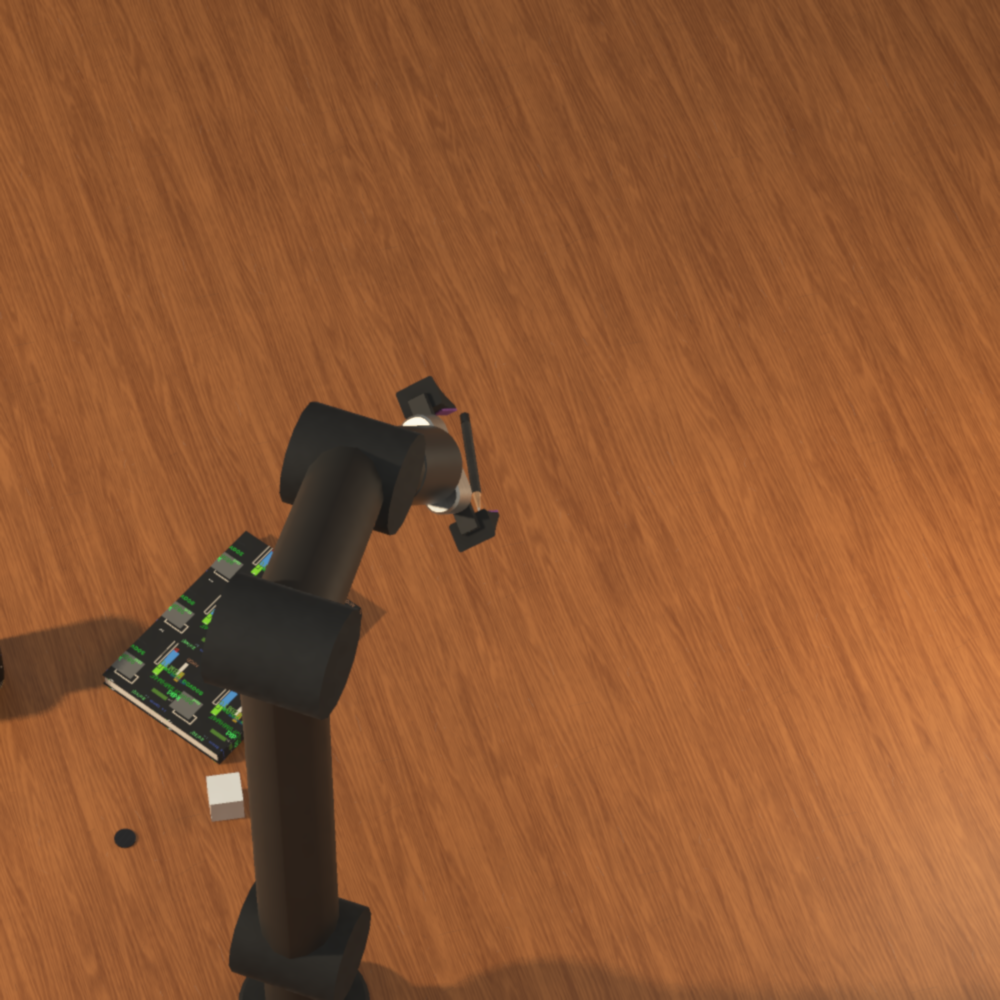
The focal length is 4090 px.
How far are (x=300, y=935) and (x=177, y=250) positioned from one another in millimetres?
986

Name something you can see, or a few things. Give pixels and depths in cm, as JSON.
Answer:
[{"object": "block", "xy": [225, 796], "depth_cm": 390.6}]

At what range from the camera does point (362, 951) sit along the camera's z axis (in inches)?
145.95

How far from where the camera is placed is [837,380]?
13.902 feet

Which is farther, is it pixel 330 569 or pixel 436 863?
pixel 436 863

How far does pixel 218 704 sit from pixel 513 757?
0.959ft

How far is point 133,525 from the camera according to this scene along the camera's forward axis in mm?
4122

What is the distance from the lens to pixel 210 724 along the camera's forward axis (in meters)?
3.970

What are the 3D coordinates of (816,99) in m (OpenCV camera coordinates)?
(0.345, -0.437, 4.455)

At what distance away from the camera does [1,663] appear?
13.079ft

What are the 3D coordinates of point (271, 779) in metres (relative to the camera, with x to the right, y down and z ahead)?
(-0.189, 0.231, 3.382)

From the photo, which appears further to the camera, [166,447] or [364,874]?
[166,447]

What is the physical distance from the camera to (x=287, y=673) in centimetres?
322.7

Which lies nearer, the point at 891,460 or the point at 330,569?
the point at 330,569

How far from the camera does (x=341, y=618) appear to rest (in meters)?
3.237

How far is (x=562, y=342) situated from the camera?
4.261 metres

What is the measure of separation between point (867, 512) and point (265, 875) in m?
0.896

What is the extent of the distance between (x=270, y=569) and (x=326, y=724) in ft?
0.446
